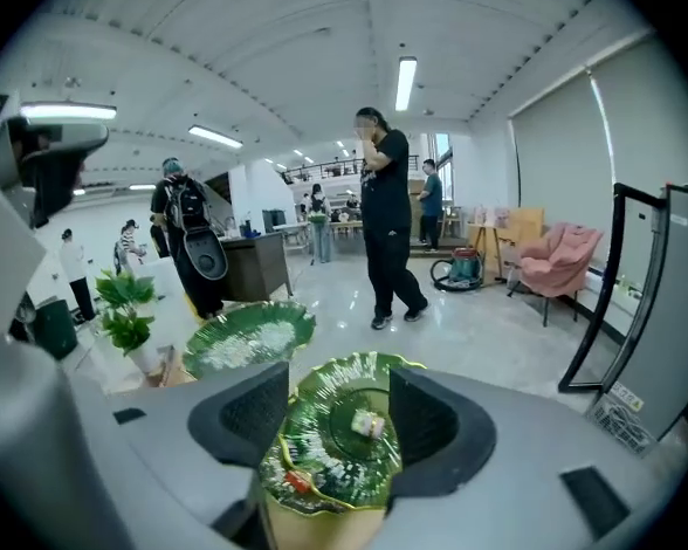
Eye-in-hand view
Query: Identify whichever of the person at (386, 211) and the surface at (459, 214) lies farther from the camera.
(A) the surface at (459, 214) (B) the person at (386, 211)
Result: (A)
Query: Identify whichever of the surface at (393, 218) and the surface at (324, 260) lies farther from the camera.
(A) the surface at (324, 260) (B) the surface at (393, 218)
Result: (A)
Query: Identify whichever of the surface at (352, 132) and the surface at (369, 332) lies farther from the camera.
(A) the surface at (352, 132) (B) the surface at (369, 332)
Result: (A)
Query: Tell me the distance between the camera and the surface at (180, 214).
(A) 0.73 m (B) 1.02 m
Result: (B)
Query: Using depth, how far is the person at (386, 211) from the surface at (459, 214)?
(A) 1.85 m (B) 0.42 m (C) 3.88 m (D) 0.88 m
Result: (C)
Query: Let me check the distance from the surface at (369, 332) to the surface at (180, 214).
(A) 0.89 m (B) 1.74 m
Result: (B)
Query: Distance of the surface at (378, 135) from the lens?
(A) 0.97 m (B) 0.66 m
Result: (A)
